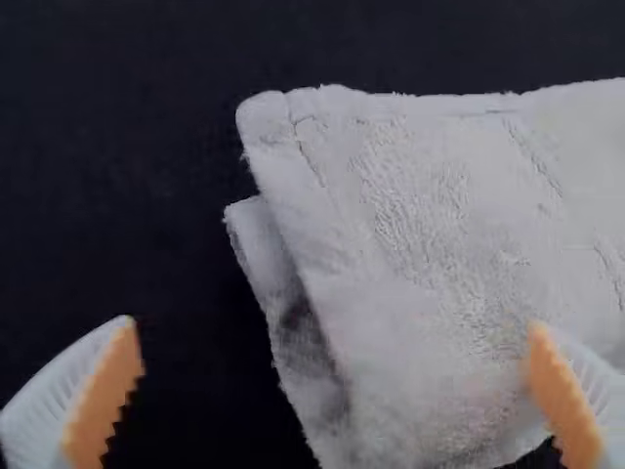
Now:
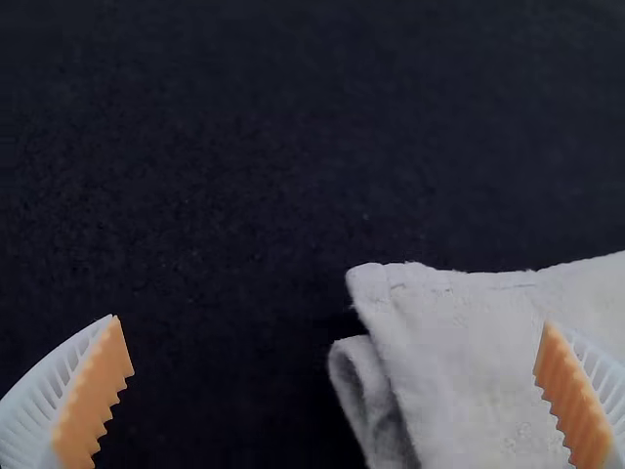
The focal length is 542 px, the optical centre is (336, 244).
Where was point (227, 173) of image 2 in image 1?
[123, 46]
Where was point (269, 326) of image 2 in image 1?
[167, 200]
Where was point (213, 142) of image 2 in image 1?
[111, 20]
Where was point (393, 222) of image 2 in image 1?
[324, 58]
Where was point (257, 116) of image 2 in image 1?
out of view
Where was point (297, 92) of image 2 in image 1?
out of view
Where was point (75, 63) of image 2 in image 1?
out of view
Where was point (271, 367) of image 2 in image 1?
[172, 249]
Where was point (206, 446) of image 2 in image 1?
hidden
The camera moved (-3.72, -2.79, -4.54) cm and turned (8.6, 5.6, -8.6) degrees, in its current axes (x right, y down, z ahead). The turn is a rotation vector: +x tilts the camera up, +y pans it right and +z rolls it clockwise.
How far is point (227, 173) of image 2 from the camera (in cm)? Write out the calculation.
In image 1: (123, 46)
Lens distortion: too large to triangulate
Estimated depth ≈ 21.0 cm
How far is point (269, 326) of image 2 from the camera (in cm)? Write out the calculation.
In image 1: (167, 200)
Lens distortion: too large to triangulate
Estimated depth ≈ 18.7 cm
